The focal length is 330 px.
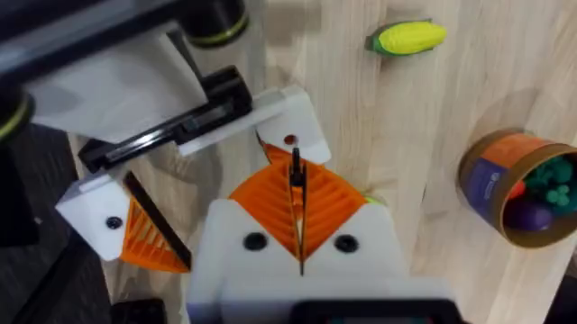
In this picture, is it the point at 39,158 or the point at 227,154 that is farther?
the point at 39,158

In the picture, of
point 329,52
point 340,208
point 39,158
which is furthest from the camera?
point 39,158

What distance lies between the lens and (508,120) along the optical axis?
45.6 centimetres

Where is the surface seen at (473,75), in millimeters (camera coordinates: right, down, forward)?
(232, -105, 422)

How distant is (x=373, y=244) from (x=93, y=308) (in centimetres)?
177.6

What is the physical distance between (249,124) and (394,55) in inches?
9.71

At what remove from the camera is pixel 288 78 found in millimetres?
382

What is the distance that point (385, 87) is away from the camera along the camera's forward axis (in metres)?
0.41

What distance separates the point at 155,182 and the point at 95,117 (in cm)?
28.5

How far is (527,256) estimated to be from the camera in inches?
22.50

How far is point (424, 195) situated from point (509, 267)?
250 millimetres

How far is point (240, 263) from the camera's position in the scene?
4.97 inches

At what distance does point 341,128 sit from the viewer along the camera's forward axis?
417 millimetres

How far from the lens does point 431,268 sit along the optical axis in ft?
1.78

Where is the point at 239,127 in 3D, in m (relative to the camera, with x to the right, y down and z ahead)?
(-0.032, -0.018, 0.197)

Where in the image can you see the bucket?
[515,188]

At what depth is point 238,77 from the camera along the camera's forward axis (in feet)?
0.64

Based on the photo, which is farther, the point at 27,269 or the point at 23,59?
the point at 27,269
